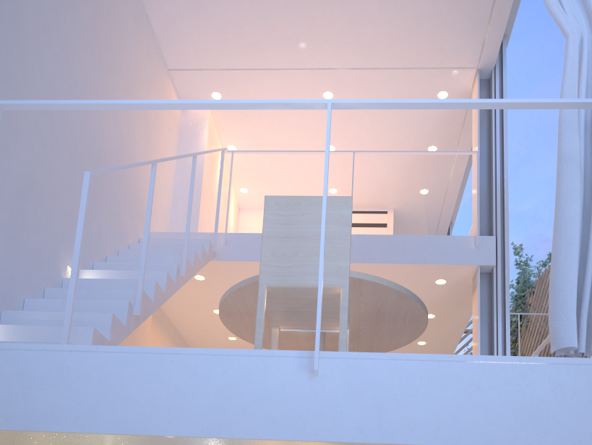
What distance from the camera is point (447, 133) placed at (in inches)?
166

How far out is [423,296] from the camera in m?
3.50

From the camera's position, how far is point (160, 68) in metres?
3.82

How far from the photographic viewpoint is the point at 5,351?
3.64 ft

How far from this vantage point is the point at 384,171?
4.57m

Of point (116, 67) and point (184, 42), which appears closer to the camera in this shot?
point (116, 67)

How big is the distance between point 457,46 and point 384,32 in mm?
395

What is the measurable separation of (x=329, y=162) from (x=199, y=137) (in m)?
0.95

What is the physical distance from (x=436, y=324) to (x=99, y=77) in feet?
7.45

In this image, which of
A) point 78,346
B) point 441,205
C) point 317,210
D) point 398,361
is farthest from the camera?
point 441,205

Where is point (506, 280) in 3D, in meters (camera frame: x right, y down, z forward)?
(1.07, 0.28, 3.11)

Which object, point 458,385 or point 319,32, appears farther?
point 319,32

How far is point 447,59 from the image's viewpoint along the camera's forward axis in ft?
12.3

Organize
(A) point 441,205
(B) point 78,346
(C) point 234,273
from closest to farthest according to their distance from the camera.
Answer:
(B) point 78,346 < (C) point 234,273 < (A) point 441,205

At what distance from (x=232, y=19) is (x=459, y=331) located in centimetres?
217

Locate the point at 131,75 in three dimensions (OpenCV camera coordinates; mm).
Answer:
(-790, -653, 3359)

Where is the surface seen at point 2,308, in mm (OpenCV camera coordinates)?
(-945, 268, 1979)

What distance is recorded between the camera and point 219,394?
3.38 ft

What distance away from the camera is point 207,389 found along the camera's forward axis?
40.8 inches

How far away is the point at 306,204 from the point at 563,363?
0.64m

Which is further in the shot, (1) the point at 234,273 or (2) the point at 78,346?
(1) the point at 234,273

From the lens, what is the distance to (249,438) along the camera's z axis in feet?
3.22

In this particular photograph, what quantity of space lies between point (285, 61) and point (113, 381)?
3.01 meters
